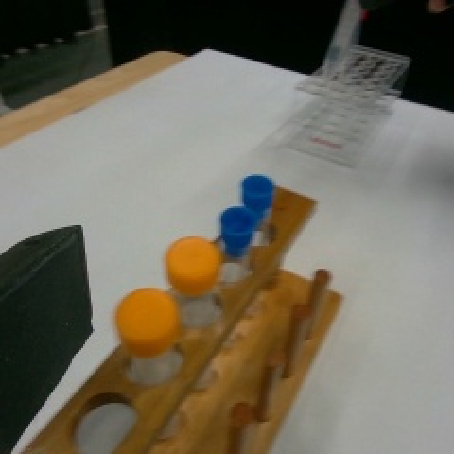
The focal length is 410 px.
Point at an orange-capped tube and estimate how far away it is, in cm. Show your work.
Pixel: (148, 313)
Endpoints: (121, 342), (180, 329)
Size in the image = √((180 - 121)² + (342 - 329)²) = 60 px
Real size ≈ 1.9 cm
Depth = focal length · real size / size in the image = 410 · 1.9 / 60 = 13.0 cm
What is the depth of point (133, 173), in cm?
40.8
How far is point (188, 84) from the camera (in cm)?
57.4
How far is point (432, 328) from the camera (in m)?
0.29
